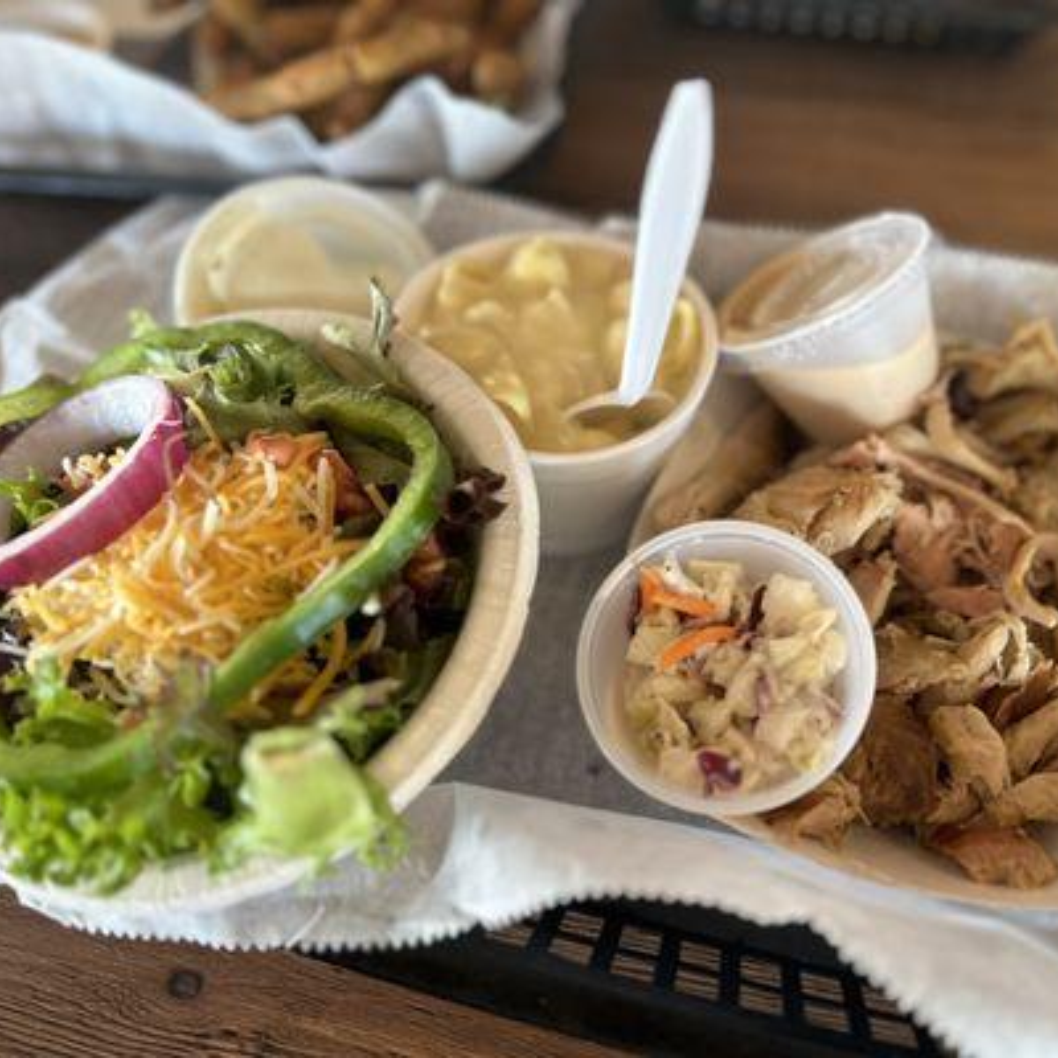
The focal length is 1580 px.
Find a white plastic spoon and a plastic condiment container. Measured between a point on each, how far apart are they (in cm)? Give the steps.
White plastic spoon: at (662, 242), depth ~ 40.9 cm
Plastic condiment container: at (599, 472), depth ~ 44.8 cm
Gap across the image ~ 6.1 cm
Depth gap = 44.8 - 40.9 = 3.9 cm
Straight-line distance = sqrt(gap across the image**2 + depth gap**2) = sqrt(6.1**2 + 3.9**2) = 7.2 cm
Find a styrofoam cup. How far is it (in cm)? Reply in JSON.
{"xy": [757, 569], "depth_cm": 42.8}
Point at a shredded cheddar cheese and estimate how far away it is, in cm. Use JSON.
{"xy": [199, 575], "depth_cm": 37.5}
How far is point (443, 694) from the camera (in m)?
0.38
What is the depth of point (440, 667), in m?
0.39
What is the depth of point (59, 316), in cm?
53.7
